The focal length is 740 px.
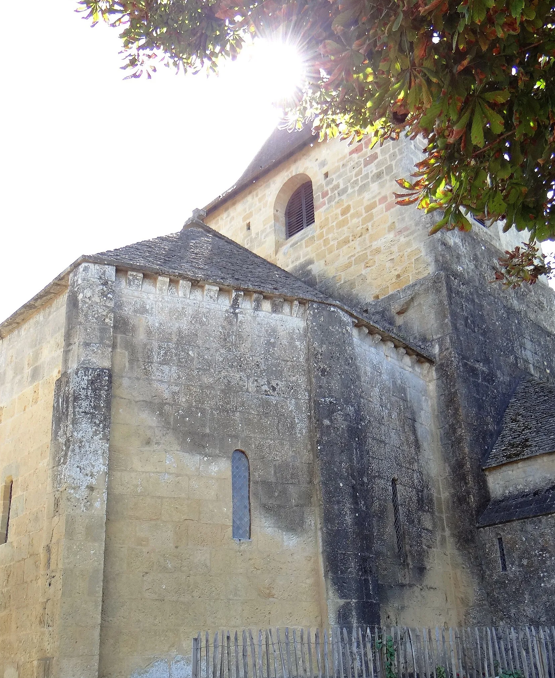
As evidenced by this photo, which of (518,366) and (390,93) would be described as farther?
(518,366)

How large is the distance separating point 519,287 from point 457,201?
41.6 ft

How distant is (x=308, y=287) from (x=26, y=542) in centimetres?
643

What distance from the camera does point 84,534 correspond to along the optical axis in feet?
29.6

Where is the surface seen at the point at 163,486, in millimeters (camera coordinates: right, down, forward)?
(-1522, 1981, 9915)

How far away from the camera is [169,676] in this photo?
898 cm

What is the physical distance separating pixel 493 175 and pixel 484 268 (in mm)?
11125

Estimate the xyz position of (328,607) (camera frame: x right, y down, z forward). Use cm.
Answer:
(68, 362, 989)

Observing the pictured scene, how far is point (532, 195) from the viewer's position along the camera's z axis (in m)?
5.92

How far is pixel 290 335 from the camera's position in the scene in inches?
462

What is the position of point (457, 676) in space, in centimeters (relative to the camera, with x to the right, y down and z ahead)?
(224, 420, 904)

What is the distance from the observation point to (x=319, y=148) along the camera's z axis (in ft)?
60.5

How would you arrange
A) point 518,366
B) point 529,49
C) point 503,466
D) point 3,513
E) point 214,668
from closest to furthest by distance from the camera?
point 529,49 < point 214,668 < point 3,513 < point 503,466 < point 518,366

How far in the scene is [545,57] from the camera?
21.1 ft

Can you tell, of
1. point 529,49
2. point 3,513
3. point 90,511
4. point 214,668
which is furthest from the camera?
point 3,513

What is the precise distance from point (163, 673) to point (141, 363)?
160 inches

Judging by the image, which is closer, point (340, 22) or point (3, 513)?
point (340, 22)

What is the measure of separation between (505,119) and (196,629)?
7.05 m

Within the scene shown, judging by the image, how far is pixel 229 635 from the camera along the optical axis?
8.91 meters

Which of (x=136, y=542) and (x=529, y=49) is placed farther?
(x=136, y=542)

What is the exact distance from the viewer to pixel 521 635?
9647mm

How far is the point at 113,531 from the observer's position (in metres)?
9.36

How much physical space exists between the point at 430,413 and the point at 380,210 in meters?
4.87
